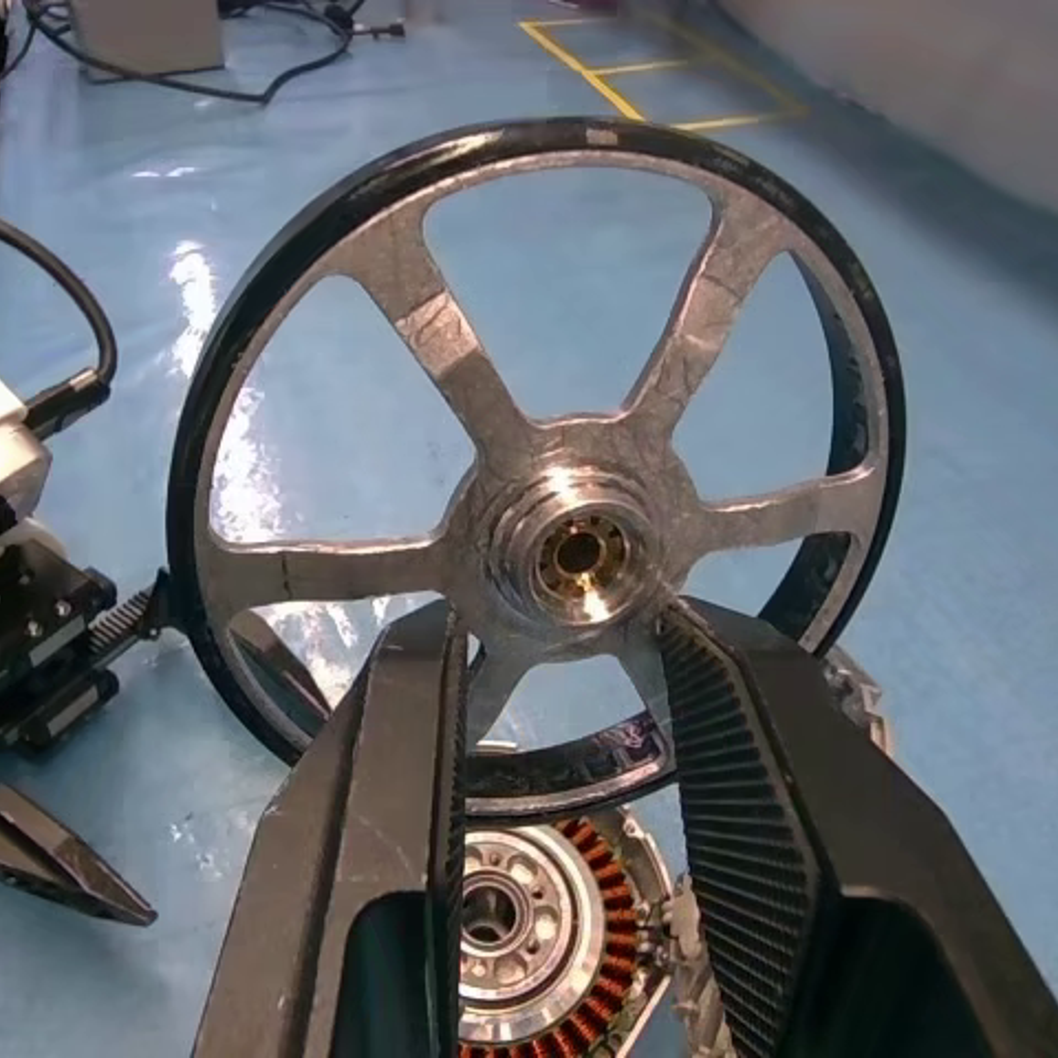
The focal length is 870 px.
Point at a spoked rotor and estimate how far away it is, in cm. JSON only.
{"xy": [576, 527], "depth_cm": 9.6}
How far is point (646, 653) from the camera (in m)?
0.103
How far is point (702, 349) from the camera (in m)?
0.097
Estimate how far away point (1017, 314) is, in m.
0.517
